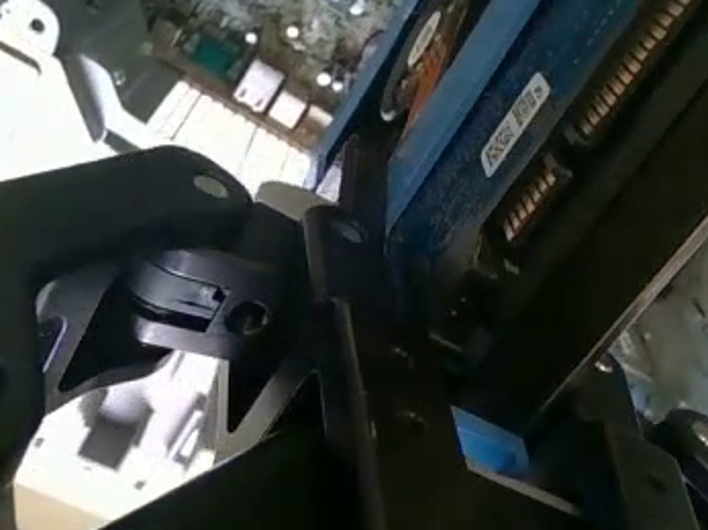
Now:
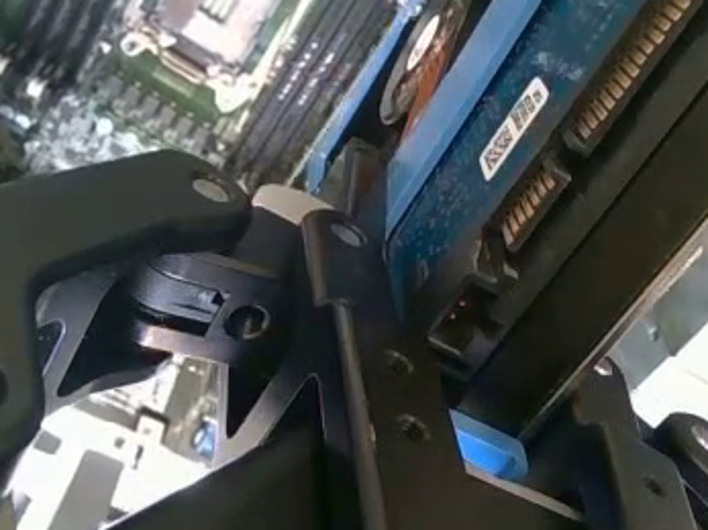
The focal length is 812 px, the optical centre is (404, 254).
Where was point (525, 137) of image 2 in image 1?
moved
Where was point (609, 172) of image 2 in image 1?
moved
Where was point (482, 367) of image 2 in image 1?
moved
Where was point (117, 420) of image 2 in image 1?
hidden
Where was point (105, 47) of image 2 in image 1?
out of view
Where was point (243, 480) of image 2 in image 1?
on the gripper
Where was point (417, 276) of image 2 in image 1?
moved
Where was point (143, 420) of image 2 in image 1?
hidden
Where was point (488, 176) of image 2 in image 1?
moved
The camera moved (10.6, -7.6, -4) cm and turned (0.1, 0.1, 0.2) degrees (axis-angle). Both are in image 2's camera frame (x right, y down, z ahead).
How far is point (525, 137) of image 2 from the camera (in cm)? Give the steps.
Same point in image 1: it moved, so can't triangulate
Depth by eye ≈ 11.0 cm
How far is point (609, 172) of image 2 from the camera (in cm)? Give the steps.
Same point in image 1: it moved, so can't triangulate
Depth by eye ≈ 10.1 cm
